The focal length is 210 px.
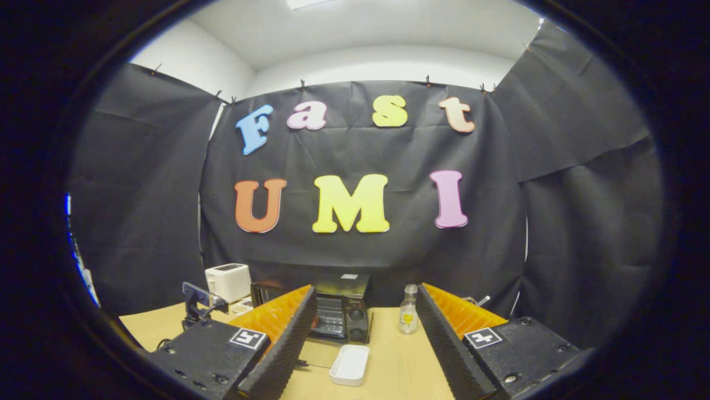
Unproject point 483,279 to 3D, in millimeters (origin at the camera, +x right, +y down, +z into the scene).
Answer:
(568, 395, 688)

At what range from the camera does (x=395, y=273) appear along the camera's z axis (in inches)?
30.47

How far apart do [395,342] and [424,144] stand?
35.61 inches

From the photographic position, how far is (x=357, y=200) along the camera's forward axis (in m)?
0.87

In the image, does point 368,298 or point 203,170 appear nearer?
point 368,298

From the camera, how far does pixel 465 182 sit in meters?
0.80

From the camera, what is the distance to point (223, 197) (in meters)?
0.91

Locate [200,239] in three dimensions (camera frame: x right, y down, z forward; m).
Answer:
(-0.930, 0.247, 0.916)

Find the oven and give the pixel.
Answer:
(340, 315)

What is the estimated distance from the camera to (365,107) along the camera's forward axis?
99.4 centimetres

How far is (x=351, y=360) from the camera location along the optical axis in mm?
315

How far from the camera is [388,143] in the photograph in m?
0.92

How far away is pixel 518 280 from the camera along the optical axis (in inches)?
25.15

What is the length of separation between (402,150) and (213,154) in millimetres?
1061

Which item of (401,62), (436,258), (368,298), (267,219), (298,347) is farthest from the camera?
(401,62)

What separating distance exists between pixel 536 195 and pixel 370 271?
0.84 metres

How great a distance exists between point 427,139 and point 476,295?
85.6cm
